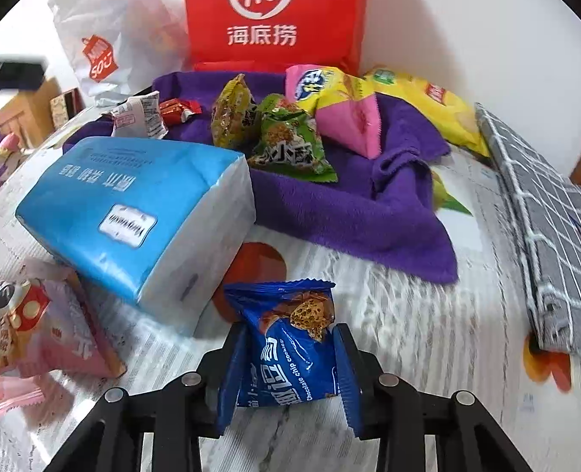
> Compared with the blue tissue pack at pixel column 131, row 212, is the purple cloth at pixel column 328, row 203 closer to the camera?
no
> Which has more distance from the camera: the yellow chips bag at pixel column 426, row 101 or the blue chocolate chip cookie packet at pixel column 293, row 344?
the yellow chips bag
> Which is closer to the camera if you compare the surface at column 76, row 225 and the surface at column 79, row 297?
The surface at column 76, row 225, it seems.
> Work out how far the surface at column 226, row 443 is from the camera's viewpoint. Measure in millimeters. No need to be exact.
I'd say 88 millimetres.
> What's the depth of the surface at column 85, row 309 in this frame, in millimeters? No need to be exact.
The surface at column 85, row 309 sits about 113 millimetres away.
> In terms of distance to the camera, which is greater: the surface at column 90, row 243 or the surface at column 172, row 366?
The surface at column 172, row 366 is deeper.
